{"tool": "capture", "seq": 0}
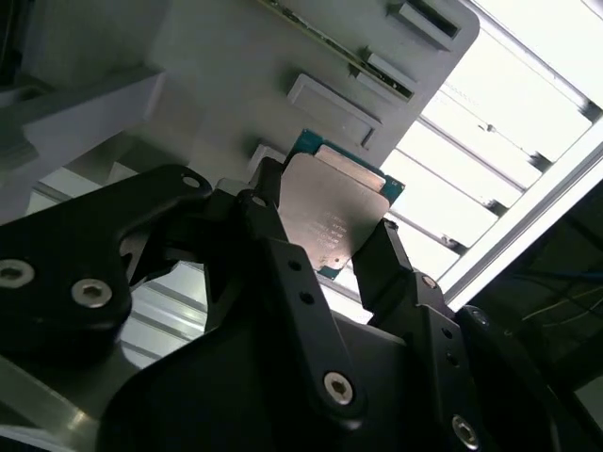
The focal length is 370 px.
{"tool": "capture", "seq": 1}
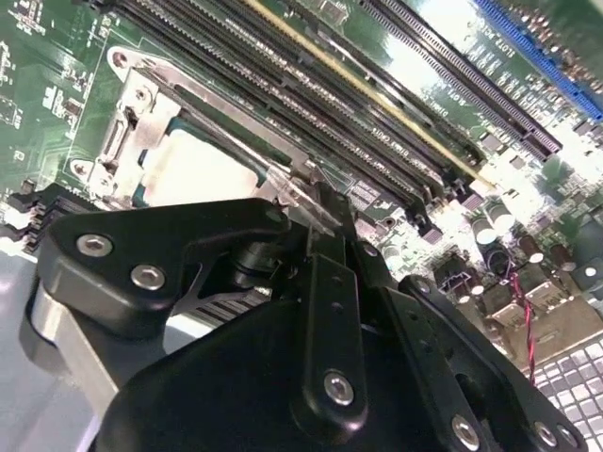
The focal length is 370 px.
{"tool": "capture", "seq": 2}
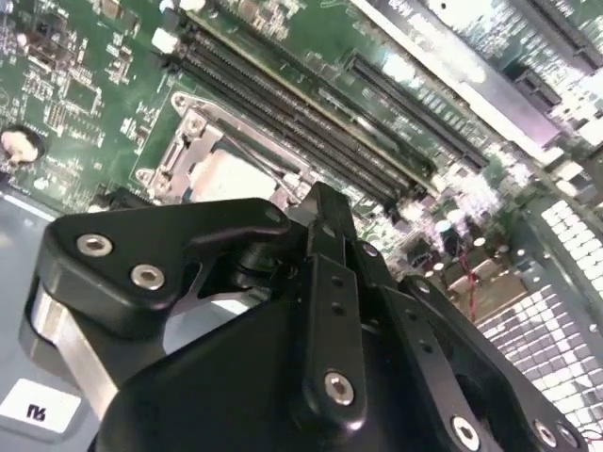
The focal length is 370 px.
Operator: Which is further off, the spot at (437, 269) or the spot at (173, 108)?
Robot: The spot at (437, 269) is more distant.
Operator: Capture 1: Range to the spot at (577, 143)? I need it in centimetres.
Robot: I'd estimate 14.2cm.
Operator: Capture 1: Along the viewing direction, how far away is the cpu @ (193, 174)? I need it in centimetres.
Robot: About 15.4cm from the camera.
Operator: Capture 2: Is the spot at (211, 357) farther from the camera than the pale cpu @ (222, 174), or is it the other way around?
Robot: I'd go with the pale cpu @ (222, 174).
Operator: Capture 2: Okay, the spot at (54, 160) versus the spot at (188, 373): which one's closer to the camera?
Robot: Going with the spot at (188, 373).
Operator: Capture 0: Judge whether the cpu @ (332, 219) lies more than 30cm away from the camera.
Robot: no
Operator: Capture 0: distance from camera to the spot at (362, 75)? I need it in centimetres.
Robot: Close to 19.4cm.
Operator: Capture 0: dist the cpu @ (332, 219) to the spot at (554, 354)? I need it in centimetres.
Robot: 171.5cm
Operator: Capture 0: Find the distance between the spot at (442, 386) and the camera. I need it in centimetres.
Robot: It's roughly 7.3cm from the lens.
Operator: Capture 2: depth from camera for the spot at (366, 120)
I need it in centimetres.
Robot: I'd estimate 19.3cm.
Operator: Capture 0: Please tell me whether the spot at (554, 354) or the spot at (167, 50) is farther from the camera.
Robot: That would be the spot at (554, 354).
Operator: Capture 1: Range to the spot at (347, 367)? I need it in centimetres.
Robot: It's 6.8cm away.
